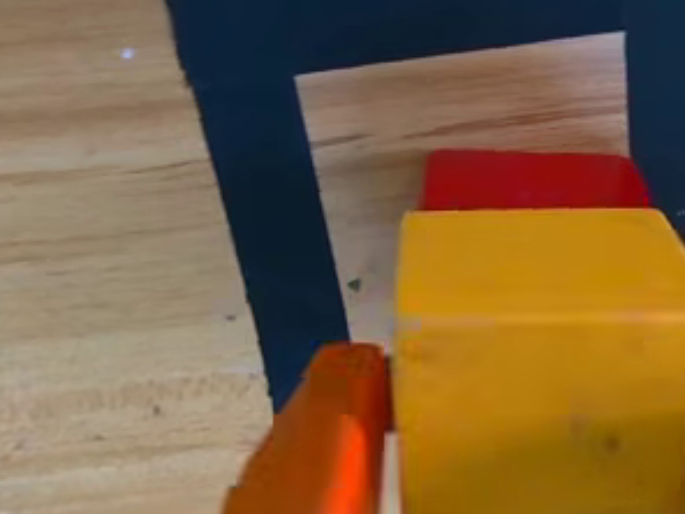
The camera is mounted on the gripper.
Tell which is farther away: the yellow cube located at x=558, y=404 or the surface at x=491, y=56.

surface at x=491, y=56

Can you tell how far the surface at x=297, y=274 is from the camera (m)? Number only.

0.194

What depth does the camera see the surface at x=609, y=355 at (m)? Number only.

0.114

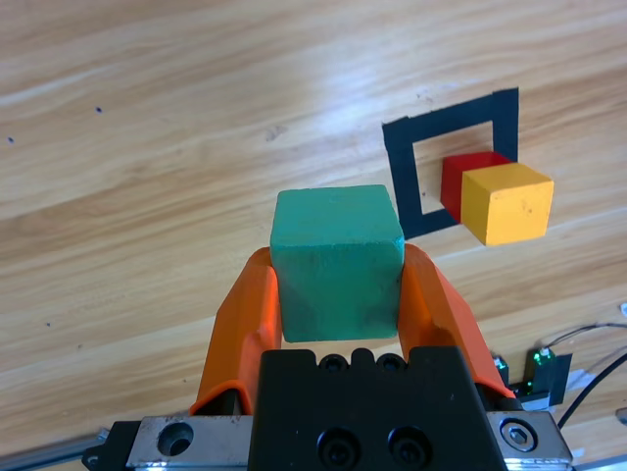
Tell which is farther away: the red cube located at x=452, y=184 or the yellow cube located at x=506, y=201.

red cube

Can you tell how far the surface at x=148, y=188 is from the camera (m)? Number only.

0.293

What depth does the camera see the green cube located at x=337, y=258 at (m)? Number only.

0.125

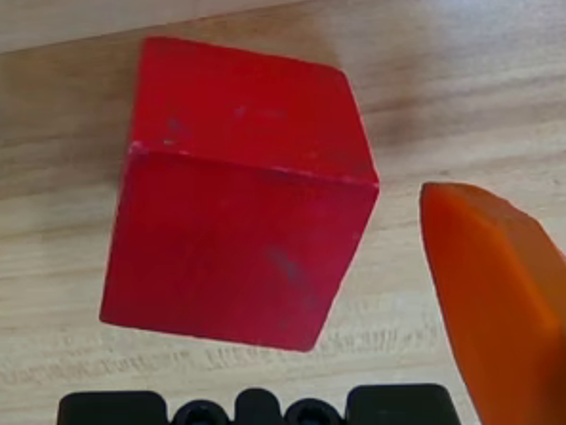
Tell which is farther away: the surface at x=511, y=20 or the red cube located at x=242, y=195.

surface at x=511, y=20

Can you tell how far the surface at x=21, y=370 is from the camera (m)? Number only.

0.201

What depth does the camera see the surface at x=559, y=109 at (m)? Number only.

0.164

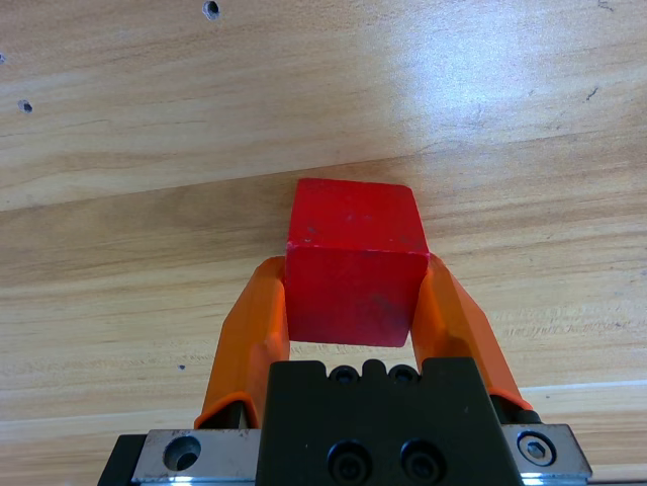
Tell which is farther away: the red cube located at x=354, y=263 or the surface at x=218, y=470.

red cube located at x=354, y=263

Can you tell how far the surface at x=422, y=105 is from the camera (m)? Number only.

0.125

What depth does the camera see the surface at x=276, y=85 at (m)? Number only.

0.123

